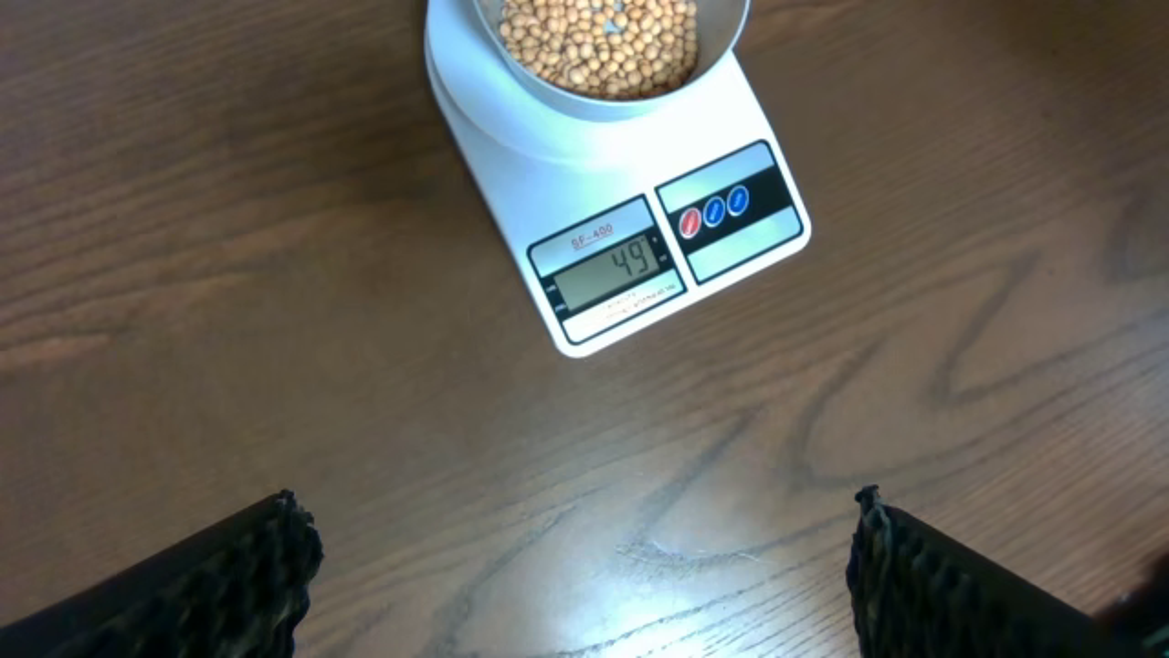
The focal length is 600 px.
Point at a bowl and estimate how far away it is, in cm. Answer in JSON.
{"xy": [581, 103], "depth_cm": 24.3}
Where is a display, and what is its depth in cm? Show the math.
Location: (618, 265)
Opposite edges: (562, 293), (652, 252)
Apparent size = √((652 − 562)² + (293 − 252)²) = 99 px
Real size ≈ 5.1 cm
Depth = focal length × real size ÷ apparent size = 600 × 5.1 ÷ 99 = 30.9 cm
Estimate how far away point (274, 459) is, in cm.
29.5
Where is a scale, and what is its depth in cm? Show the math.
Location: (647, 207)
Opposite edges: (482, 191), (739, 66)
Apparent size = √((739 − 482)² + (191 − 66)²) = 286 px
Real size ≈ 15.0 cm
Depth = focal length × real size ÷ apparent size = 600 × 15.0 ÷ 286 = 31.5 cm
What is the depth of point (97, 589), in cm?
6.3
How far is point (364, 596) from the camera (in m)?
0.295
